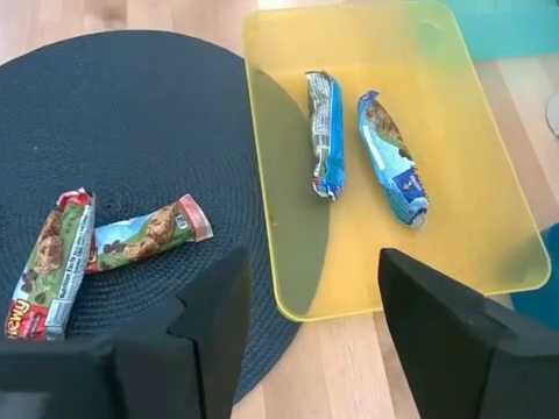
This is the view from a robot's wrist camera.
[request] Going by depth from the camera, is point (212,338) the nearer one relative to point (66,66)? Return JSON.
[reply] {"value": true}
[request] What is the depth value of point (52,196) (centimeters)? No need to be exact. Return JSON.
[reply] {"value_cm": 32}
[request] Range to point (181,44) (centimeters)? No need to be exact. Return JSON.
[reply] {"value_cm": 39}
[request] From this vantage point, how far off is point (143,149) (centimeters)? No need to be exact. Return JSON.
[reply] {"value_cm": 34}
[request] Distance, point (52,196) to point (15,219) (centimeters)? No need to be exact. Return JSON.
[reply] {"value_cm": 3}
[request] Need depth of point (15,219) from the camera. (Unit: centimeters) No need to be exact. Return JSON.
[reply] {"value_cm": 31}
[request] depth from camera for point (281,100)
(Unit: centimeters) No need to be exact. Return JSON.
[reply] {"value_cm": 37}
